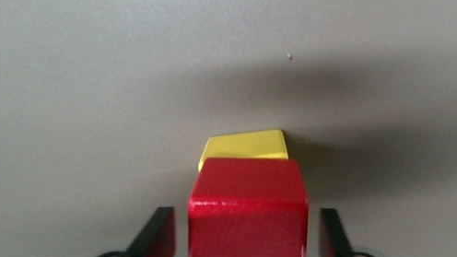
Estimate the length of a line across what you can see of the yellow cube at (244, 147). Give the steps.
Physical size: about 5.1 cm
Endpoints: (201, 154), (285, 142)
Apparent size = sqrt((285 - 201)^2 + (154 - 142)^2) = 85 px
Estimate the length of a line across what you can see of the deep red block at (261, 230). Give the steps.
Physical size: about 4.8 cm
Endpoints: (189, 230), (306, 230)
Apparent size = 306 - 189 = 117 px
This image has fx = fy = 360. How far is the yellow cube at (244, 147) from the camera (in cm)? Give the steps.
Depth = focal length * physical size / apparent size = 360 * 5.1 / 85 = 21.6 cm
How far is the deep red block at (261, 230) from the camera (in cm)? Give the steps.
Depth = focal length * physical size / apparent size = 360 * 4.8 / 117 = 14.8 cm
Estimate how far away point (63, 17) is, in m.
0.224
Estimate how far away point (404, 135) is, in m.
0.246
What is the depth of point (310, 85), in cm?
23.7
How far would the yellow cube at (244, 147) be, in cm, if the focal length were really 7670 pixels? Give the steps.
Depth = focal length * physical size / apparent size = 7670 * 5.1 / 85 = 460.2 cm
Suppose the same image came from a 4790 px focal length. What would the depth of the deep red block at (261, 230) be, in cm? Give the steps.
Depth = focal length * physical size / apparent size = 4790 * 4.8 / 117 = 196.5 cm
